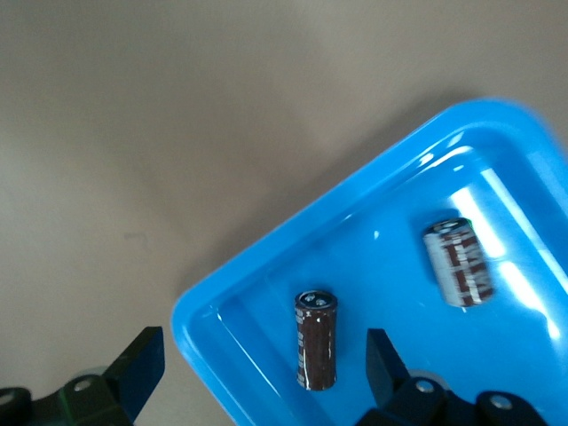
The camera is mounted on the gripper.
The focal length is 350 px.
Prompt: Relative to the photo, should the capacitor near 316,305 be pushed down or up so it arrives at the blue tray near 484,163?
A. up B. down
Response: A. up

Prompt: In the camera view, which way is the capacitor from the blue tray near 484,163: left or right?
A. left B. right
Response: A. left

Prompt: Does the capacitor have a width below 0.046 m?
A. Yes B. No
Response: A. Yes

